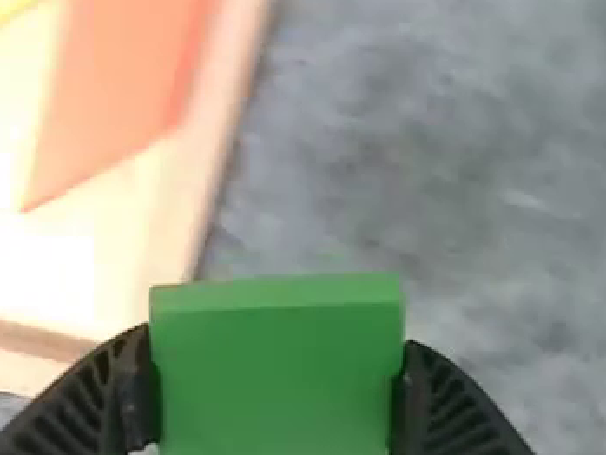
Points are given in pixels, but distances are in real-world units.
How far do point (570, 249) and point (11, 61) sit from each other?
129 millimetres

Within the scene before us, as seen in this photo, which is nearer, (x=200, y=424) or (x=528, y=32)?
(x=200, y=424)

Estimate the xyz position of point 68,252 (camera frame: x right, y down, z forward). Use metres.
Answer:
(-0.052, 0.006, 0.171)

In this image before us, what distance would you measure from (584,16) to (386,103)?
1.77 inches

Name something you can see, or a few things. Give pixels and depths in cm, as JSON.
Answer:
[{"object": "green square", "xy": [275, 393], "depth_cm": 12.5}]

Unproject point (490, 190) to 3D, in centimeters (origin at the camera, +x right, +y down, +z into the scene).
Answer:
(4.1, -0.8, 17.8)

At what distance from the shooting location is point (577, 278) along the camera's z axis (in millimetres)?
184

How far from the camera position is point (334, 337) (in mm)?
123

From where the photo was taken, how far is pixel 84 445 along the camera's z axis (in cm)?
10.1

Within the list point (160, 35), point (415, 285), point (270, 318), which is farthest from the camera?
point (415, 285)

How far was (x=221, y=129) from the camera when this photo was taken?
0.161m

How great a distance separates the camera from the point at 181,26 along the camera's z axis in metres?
0.156

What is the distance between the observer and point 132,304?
0.562 ft

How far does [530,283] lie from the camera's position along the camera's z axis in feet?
0.602

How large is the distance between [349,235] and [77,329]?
65 mm

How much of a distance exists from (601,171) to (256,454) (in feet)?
0.334

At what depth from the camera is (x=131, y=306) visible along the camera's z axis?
6.78 inches

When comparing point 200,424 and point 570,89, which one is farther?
point 570,89
